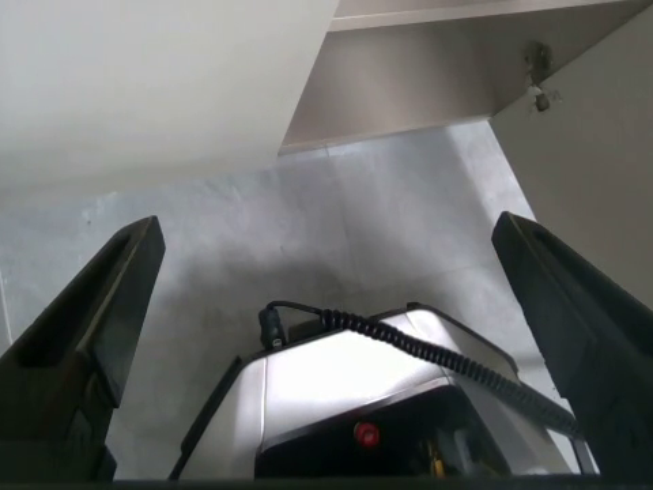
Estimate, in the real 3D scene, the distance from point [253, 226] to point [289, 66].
386 mm

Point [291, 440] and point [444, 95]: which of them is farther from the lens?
point [444, 95]

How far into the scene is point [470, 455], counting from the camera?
545 mm

